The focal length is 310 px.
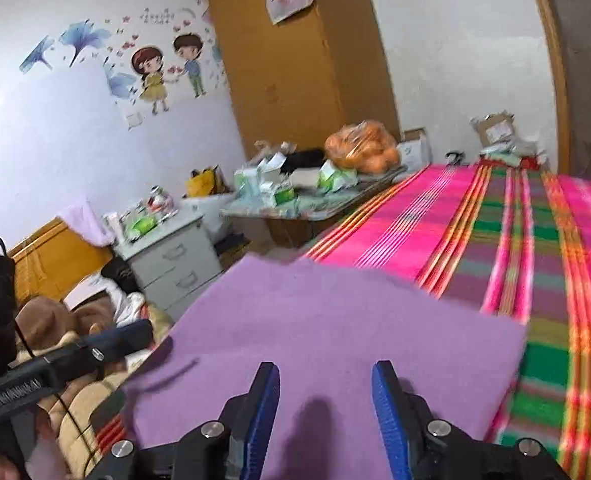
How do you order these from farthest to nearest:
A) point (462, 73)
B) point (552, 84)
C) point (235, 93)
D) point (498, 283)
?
1. point (235, 93)
2. point (462, 73)
3. point (552, 84)
4. point (498, 283)

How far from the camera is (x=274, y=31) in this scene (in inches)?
53.83

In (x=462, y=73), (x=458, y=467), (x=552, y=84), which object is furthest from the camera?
(x=462, y=73)

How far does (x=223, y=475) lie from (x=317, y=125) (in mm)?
1569

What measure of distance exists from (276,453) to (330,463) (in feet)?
0.090

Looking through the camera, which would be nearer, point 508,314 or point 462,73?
point 508,314

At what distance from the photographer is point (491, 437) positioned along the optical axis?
0.113 metres

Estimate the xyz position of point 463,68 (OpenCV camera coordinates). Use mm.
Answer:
(860, -977, 1312)

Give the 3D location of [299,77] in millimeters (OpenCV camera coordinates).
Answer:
(-1, -831, 1423)

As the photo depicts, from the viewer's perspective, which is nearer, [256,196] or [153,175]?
[256,196]

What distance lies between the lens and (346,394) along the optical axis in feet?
0.481

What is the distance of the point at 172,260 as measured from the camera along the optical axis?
127.3 cm

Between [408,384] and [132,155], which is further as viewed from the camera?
[132,155]

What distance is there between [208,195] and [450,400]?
5.231ft

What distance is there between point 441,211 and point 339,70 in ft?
4.011

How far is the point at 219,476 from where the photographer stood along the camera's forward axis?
58 millimetres

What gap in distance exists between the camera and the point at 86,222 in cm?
120.7

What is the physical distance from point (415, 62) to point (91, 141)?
5.916ft

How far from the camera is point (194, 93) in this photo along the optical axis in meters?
1.696

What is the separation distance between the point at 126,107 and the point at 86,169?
1.332ft

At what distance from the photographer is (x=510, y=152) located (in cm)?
115.2

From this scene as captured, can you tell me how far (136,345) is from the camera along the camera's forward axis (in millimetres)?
166

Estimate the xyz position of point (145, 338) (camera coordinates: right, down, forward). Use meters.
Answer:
(-0.096, 0.058, 0.172)
